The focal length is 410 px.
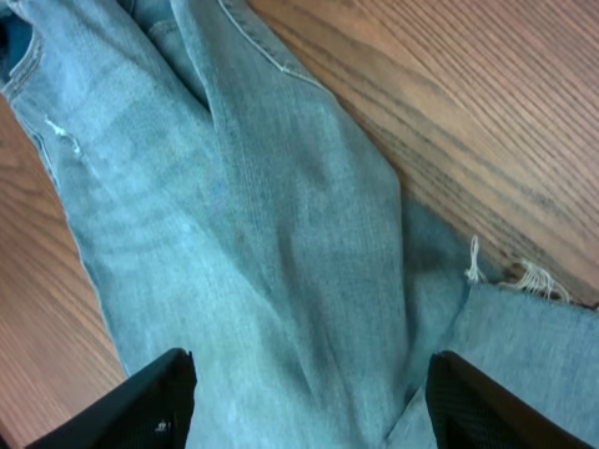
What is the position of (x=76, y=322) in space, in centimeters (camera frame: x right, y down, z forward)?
(-19.3, 8.5, 35.3)

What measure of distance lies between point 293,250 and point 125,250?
167 millimetres

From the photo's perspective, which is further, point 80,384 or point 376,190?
point 80,384

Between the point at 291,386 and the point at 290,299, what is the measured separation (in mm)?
95

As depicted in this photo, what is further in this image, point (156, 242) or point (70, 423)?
point (156, 242)

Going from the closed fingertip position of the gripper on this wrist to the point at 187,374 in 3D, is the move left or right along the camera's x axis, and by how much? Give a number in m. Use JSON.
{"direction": "left", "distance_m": 0.028}

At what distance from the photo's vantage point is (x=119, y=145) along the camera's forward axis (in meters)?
0.270

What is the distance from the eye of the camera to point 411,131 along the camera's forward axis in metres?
0.257

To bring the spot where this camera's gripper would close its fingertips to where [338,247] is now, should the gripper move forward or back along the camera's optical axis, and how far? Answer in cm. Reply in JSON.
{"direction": "forward", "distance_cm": 13.1}

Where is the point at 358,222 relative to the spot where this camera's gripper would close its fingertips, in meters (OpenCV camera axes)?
(0.031, -0.035, 0.130)

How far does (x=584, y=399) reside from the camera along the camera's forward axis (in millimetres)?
232

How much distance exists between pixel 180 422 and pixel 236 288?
211 mm

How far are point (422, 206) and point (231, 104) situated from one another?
5.27 inches

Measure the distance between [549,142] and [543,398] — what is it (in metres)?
0.151

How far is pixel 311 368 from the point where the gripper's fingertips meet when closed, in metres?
0.146

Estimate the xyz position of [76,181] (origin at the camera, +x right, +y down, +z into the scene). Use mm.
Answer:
(-172, -33, 315)

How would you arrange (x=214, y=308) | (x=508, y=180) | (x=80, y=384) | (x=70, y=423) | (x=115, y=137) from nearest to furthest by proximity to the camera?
1. (x=70, y=423)
2. (x=508, y=180)
3. (x=115, y=137)
4. (x=214, y=308)
5. (x=80, y=384)

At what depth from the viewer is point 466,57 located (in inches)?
9.63

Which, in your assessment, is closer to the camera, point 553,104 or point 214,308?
point 553,104

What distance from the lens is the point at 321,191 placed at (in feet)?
0.736

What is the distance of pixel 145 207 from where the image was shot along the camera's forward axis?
0.294m

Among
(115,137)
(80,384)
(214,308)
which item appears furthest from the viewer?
(80,384)

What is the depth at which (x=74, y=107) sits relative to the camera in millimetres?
277

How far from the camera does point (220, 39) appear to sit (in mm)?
225

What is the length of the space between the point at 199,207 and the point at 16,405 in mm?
300

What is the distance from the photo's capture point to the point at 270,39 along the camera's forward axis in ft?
0.814

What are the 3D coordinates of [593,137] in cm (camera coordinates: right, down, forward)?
(17.0, -5.0, 22.7)
